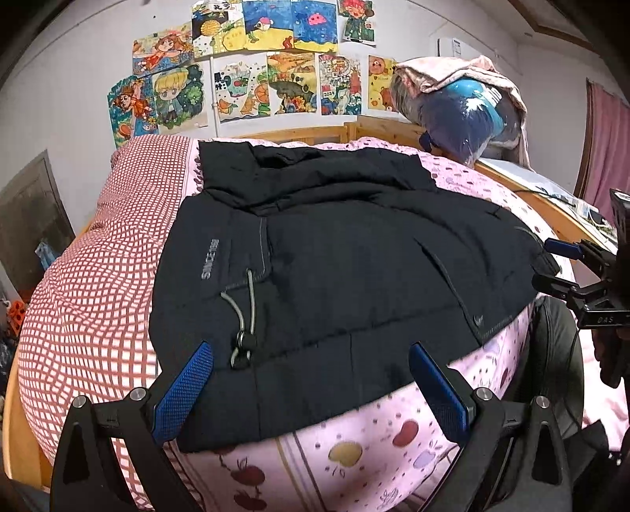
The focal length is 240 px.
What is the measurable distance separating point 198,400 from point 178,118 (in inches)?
48.99

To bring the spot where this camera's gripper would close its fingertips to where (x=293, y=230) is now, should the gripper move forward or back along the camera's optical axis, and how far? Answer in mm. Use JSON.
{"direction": "forward", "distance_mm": 64}

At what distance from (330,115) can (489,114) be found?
87.5cm

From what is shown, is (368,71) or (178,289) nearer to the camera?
(178,289)

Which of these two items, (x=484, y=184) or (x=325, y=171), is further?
(x=484, y=184)

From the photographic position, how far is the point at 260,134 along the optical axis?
104.1cm

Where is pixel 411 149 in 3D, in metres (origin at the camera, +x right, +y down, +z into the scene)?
(0.334, -0.419, 0.685)

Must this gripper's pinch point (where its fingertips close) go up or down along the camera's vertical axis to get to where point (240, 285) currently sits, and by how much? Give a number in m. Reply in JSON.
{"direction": "up", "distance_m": 0.028}

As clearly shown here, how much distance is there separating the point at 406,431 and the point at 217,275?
0.526ft

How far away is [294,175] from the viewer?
0.359m

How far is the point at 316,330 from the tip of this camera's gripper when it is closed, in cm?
1.4

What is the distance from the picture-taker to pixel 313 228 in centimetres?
19.6

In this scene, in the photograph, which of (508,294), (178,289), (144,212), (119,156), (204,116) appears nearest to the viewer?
(178,289)

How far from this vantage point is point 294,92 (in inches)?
38.72

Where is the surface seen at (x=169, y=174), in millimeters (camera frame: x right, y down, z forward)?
(-306, -217, 425)

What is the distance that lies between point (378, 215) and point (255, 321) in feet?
0.532

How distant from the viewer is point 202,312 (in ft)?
0.449

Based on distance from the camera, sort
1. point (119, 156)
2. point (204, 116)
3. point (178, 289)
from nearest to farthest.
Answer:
point (178, 289) → point (119, 156) → point (204, 116)

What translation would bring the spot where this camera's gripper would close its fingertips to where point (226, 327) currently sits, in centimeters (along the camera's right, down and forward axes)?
(-4.9, -0.4, 0.3)

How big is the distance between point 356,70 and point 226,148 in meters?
1.106

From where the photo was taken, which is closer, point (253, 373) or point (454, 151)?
point (253, 373)

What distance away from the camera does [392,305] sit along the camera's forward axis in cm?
15.3

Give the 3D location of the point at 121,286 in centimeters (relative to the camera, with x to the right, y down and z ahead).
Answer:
(-18.2, 1.1, 18.0)

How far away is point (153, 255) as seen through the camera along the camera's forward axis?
229 mm

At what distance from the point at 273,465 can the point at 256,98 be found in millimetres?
1307

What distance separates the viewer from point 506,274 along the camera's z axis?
181 millimetres

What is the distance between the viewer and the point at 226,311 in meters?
0.139
